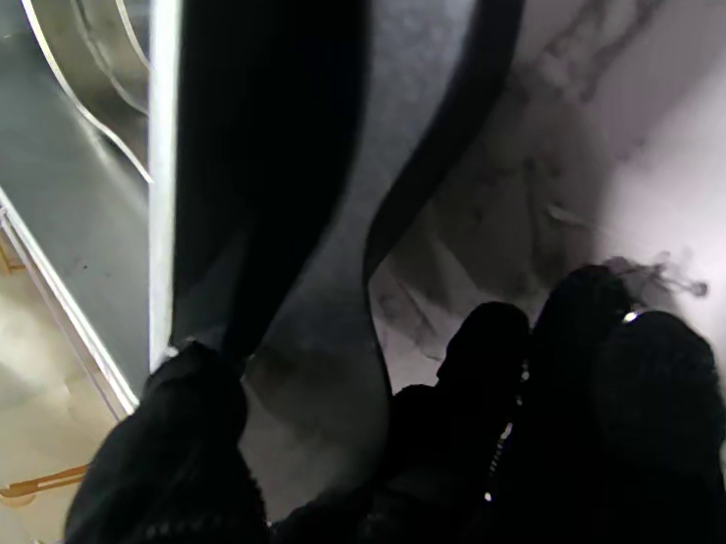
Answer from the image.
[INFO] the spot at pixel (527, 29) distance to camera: 4.5 inches
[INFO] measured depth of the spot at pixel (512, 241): 5.3 inches
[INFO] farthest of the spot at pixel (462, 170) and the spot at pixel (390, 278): the spot at pixel (390, 278)
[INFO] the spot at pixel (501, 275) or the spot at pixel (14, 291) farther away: the spot at pixel (14, 291)
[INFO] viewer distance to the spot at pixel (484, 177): 5.3 inches
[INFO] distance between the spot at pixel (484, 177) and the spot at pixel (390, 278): 2.0 inches
